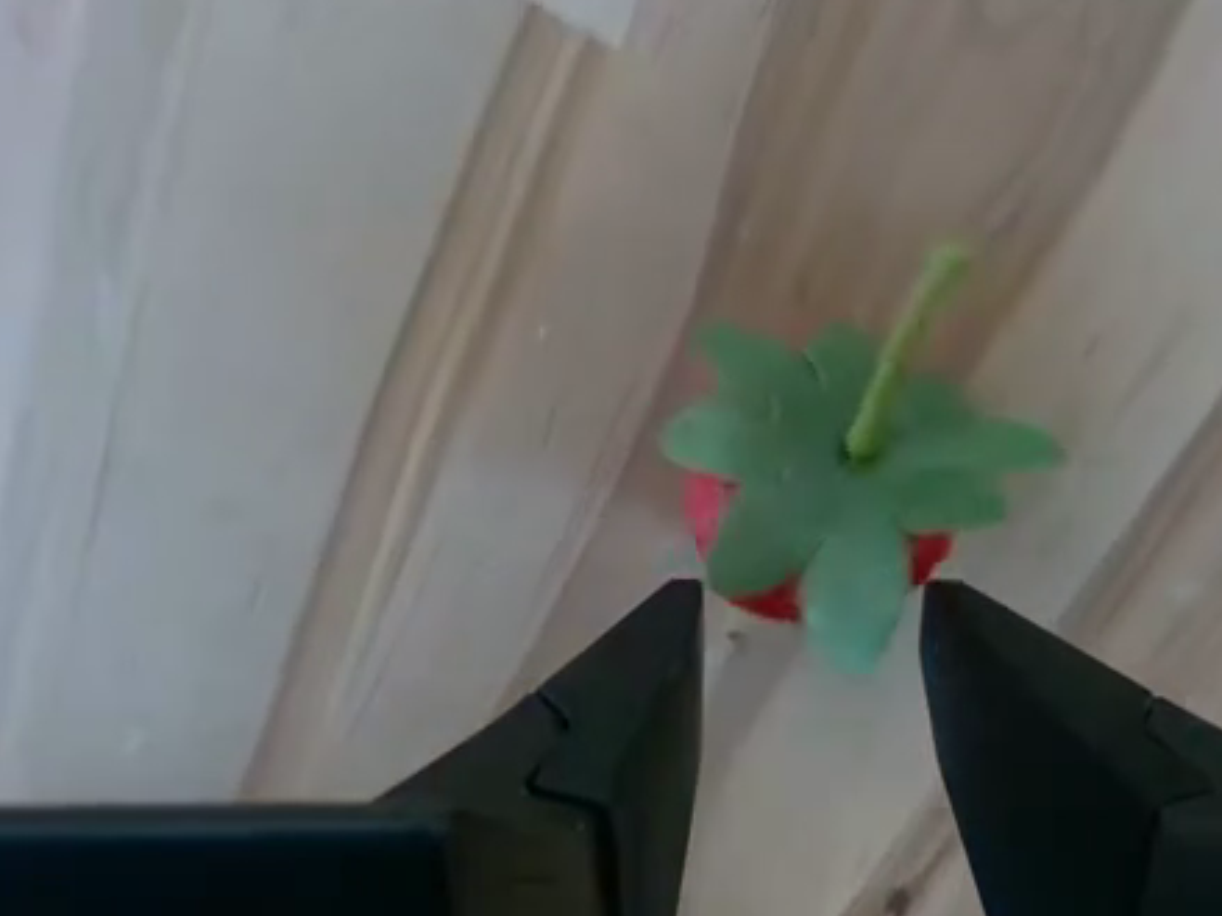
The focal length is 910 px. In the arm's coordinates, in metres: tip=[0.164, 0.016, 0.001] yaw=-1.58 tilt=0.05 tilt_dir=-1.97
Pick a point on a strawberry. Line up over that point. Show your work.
Strawberry: pixel (825, 505)
Going straight down, the gripper lands at: (831, 629)
Offset right in the image ≈ 0.000 m
Offset up in the image ≈ 0.014 m
Image right, in the arm's axes = (cos(yaw), sin(yaw)) = (cos(-1.58), sin(-1.58)) = (-0.009, -1.000)
Image up, in the arm's axes = (-sin(yaw), cos(yaw)) = (1.000, -0.009)
Move = offset right · image right + offset up · image up = 0.000 · (-0.009, -1.000) + 0.014 · (1.000, -0.009) = (0.014, 0.000) m
Target = tip + move = (0.164, 0.016) + (0.014, 0.000) = (0.178, 0.016) m
Length of the move = √(0.014² + 0.000²) = 0.014 m
Lined up to begin with (within 0.02 m)? 0.014 < 0.02, so yes
